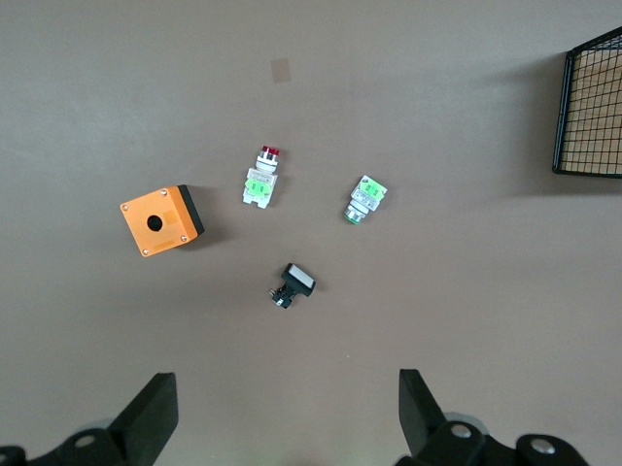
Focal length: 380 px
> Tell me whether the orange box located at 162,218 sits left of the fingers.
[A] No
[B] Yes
B
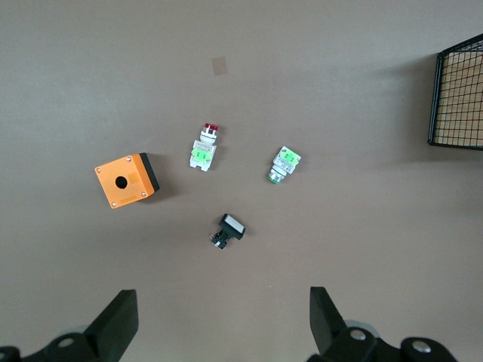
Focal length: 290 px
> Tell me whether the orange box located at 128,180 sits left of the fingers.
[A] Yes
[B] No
A
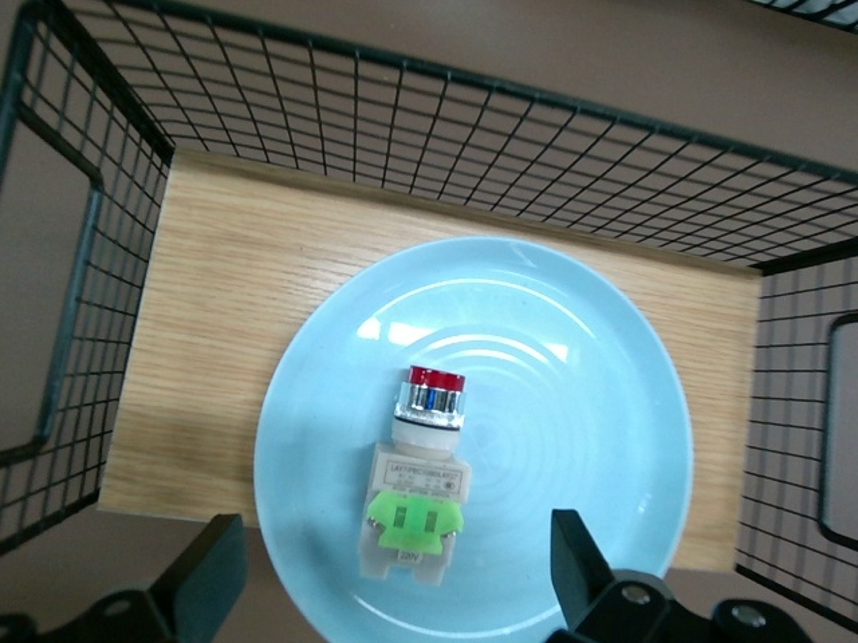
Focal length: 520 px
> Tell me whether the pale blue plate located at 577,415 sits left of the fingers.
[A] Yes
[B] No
B
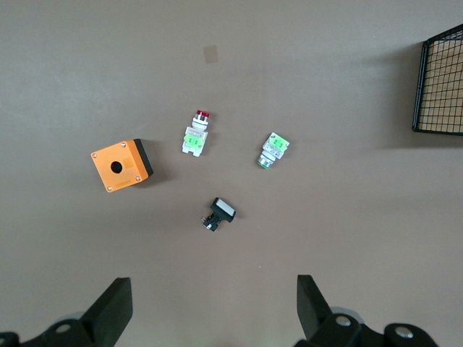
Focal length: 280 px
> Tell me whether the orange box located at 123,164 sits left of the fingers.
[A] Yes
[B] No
A
